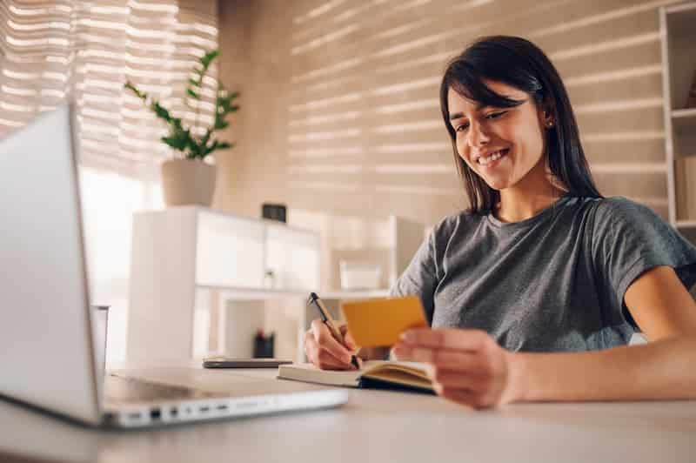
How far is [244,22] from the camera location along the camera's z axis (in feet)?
13.1

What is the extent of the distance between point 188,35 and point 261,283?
5.26 ft

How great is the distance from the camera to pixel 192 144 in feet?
9.84

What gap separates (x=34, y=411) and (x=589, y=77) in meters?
2.81

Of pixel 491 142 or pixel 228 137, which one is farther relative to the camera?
pixel 228 137

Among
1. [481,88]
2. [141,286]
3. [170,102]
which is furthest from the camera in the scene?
[170,102]

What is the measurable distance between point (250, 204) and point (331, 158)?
638 millimetres

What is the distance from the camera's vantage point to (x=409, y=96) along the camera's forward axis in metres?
3.34

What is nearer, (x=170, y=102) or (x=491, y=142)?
(x=491, y=142)

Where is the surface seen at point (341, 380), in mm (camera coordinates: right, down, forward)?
(-10, 225, 918)

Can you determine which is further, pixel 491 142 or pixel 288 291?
pixel 288 291

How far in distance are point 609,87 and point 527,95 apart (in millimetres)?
1704

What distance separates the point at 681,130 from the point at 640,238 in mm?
1689

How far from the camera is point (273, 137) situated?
3818mm

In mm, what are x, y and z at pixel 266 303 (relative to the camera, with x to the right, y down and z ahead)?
(-486, 429, 3643)

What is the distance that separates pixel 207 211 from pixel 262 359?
1.70m

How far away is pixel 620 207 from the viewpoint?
3.91ft

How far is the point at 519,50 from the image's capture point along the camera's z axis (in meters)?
1.32

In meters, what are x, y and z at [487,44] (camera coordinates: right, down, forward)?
(0.30, -0.40, 1.32)

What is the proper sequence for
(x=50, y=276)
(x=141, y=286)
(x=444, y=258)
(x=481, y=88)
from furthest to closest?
(x=141, y=286)
(x=444, y=258)
(x=481, y=88)
(x=50, y=276)

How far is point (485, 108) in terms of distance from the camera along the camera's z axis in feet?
4.30

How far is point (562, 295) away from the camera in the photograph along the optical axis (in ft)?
4.11

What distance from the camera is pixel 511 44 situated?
132cm
